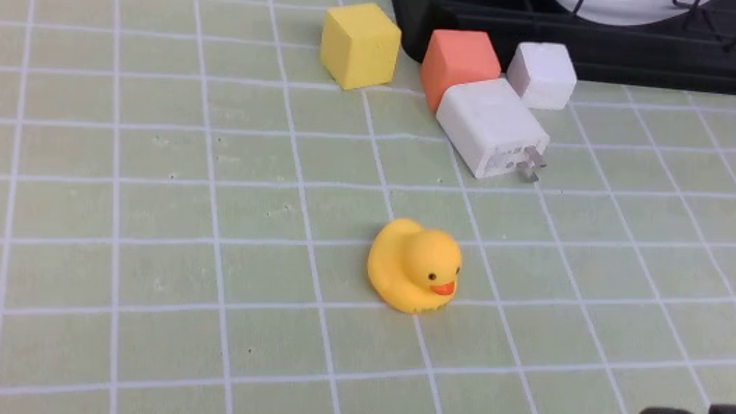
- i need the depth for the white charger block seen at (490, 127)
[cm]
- ~48.7 centimetres
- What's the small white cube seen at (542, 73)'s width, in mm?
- ~43 millimetres
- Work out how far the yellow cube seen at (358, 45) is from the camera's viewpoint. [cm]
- ~49.9 centimetres
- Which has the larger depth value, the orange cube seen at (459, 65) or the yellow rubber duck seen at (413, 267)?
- the orange cube
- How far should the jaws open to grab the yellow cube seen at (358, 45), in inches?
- ~1.9 inches
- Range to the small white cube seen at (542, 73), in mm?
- ~536 millimetres
